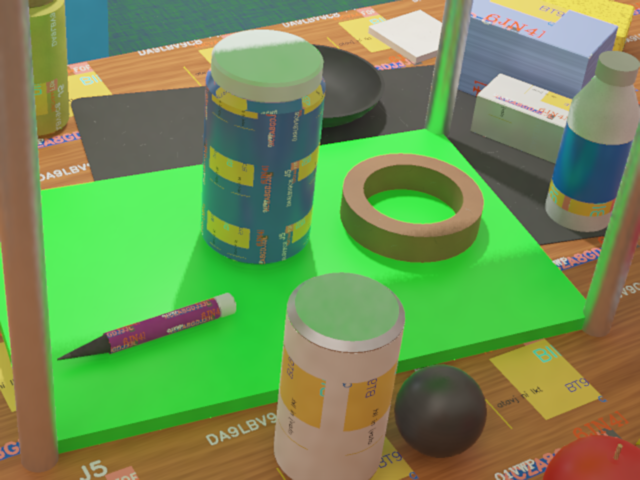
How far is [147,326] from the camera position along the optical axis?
77.9 cm

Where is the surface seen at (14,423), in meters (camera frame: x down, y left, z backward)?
(0.113, 0.187, -0.739)

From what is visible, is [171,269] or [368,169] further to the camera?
[368,169]

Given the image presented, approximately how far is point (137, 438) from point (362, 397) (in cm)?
15.7

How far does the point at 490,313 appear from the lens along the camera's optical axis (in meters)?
0.841

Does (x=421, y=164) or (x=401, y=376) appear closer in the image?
(x=401, y=376)

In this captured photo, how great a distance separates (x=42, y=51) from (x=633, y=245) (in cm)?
46.8

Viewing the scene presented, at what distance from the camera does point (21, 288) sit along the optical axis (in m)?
0.622

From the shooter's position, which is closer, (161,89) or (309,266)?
(309,266)

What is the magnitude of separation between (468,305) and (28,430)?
0.319 m

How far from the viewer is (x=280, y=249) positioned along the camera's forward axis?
0.850 m

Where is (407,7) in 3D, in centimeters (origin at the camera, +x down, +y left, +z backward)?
(-23.7, -8.9, -122.8)

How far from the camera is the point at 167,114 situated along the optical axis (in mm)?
1027

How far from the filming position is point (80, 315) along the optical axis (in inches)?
31.58

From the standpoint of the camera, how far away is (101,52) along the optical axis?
7.385 feet

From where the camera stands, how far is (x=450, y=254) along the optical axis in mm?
883

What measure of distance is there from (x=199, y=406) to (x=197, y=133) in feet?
1.070
